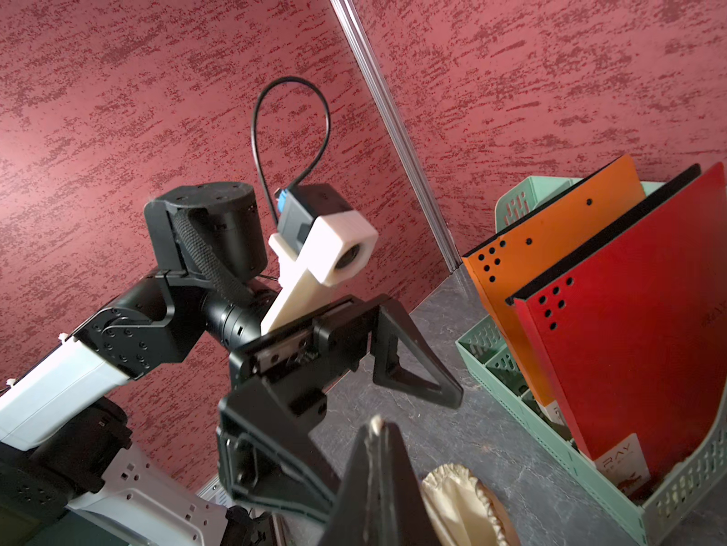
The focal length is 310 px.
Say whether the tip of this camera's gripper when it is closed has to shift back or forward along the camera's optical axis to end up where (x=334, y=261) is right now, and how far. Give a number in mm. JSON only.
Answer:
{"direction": "forward", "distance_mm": 57}

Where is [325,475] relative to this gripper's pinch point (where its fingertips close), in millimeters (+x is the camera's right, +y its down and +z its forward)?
(-20, 32, 38)

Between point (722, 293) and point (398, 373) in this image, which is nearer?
point (398, 373)

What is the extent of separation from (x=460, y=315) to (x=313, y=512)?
26.81 inches

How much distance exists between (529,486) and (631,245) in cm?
34.7

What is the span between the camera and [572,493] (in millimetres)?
404

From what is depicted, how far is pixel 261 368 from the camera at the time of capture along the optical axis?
17.9 cm

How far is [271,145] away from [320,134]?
12.0cm

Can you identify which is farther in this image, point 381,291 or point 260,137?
point 381,291

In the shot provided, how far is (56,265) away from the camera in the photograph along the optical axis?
0.585 m

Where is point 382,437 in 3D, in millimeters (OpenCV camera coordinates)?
(5, 42, 85)

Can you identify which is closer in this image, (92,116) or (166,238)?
(166,238)

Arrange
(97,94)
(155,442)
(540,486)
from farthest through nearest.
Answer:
(155,442)
(97,94)
(540,486)

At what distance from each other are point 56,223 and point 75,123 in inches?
6.67

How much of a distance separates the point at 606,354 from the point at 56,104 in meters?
0.882

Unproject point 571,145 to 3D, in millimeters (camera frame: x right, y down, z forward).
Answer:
(337, -192, 477)

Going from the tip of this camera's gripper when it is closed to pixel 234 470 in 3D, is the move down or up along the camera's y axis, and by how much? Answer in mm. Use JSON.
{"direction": "down", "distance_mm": 43}

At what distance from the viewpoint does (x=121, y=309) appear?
0.232 m

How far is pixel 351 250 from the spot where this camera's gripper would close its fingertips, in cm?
8.9

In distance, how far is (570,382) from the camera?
0.305m

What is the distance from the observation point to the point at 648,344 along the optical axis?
0.312m

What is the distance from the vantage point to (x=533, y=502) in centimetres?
41.9

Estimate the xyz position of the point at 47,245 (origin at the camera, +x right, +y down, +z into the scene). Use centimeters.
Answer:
(-57.0, -4.7, 57.4)

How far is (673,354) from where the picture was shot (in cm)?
32.3

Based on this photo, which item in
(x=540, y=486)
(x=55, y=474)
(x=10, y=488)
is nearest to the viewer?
(x=10, y=488)

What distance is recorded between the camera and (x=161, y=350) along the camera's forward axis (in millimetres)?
241

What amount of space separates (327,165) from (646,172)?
0.609 m
